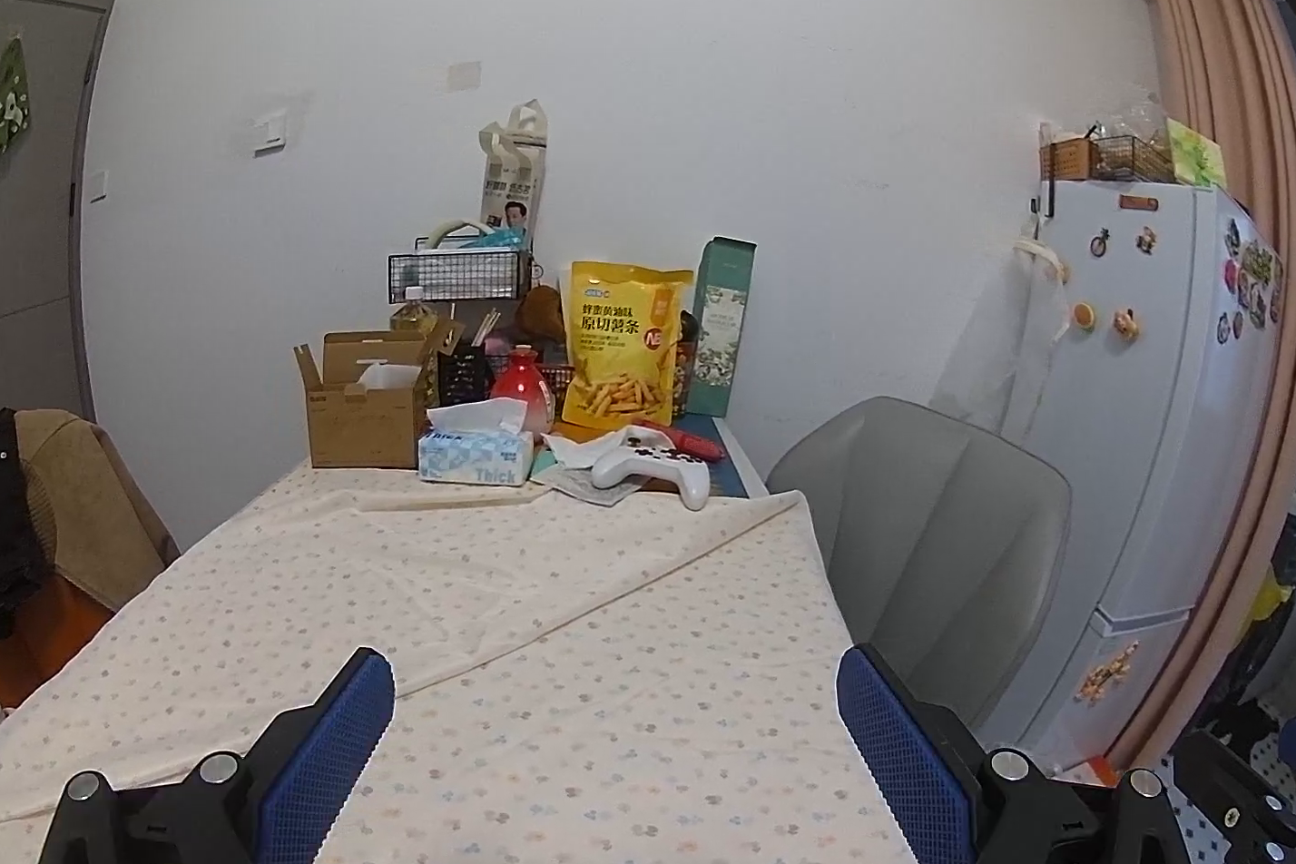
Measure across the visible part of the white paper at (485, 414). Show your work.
Actual span ≈ 12.6 cm
Endpoints: (427, 416), (524, 414)
Span in pixels = √((524 - 427)² + (416 - 414)²) = 97 px
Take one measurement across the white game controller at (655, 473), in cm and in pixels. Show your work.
Actual span ≈ 14.8 cm
Endpoints: (598, 460), (710, 486)
Span in pixels = √((710 - 598)² + (486 - 460)²) = 115 px
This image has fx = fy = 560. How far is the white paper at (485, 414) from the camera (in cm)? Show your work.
Distance from the camera = focal length · actual span / span in pixels = 560 · 12.6 / 97 = 72.7 cm
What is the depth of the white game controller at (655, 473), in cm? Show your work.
Distance from the camera = focal length · actual span / span in pixels = 560 · 14.8 / 115 = 72.1 cm
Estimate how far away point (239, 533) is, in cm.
53.1
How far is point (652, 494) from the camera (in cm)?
72.3
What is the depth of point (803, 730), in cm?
37.2
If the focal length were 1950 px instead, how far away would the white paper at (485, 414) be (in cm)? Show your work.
Distance from the camera = focal length · actual span / span in pixels = 1950 · 12.6 / 97 = 253.3 cm
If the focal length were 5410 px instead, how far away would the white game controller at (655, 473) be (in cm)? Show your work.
Distance from the camera = focal length · actual span / span in pixels = 5410 · 14.8 / 115 = 696.2 cm
